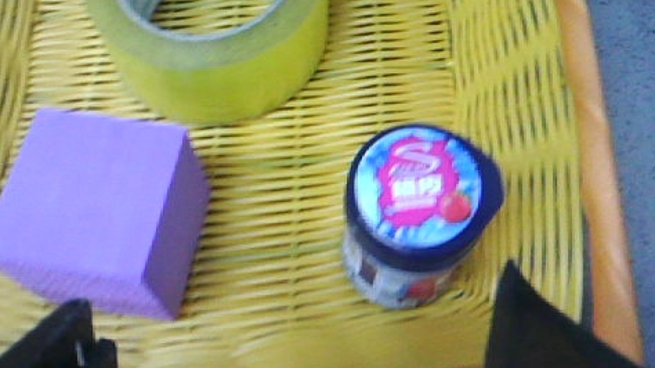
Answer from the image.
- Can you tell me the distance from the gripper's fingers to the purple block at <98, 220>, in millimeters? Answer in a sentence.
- The gap from the gripper tips to the purple block at <98, 220> is around 140 mm.
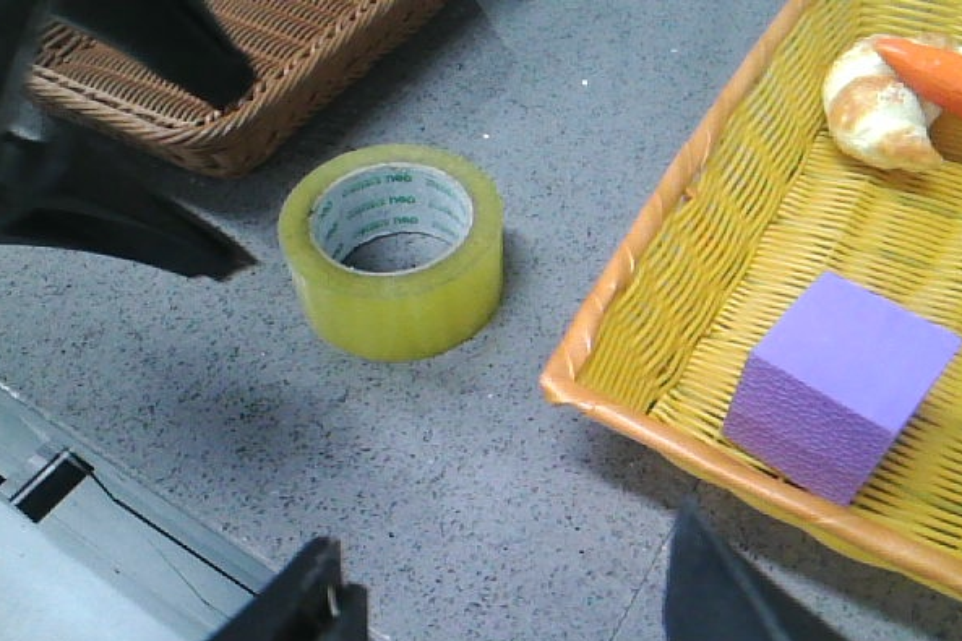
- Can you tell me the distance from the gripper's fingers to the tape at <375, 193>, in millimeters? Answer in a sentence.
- The gap from the gripper tips to the tape at <375, 193> is around 345 mm.
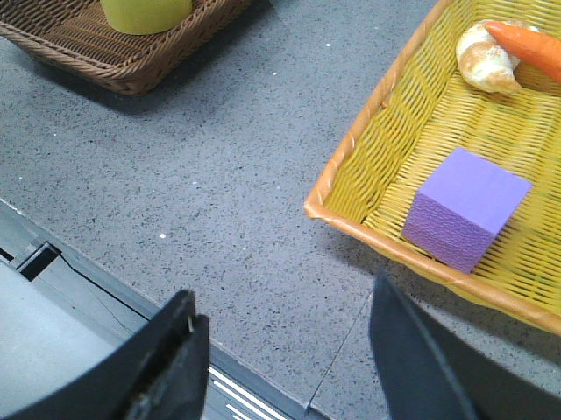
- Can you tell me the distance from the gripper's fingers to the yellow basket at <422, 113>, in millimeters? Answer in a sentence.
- The gap from the gripper tips to the yellow basket at <422, 113> is around 363 mm.
